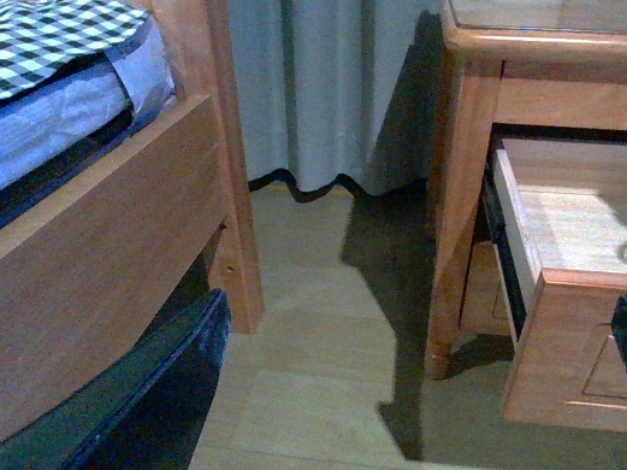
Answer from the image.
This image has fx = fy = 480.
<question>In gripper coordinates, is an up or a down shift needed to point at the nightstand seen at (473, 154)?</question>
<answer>Down</answer>
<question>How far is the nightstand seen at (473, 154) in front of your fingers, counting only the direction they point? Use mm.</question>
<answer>359 millimetres</answer>
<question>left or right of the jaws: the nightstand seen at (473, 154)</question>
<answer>Right</answer>
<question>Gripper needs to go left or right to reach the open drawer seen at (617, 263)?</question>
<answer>Right</answer>
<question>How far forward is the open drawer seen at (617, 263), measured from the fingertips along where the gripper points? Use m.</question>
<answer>0.215 metres</answer>
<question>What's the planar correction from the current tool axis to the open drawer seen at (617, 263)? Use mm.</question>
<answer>Right by 174 millimetres and down by 147 millimetres</answer>
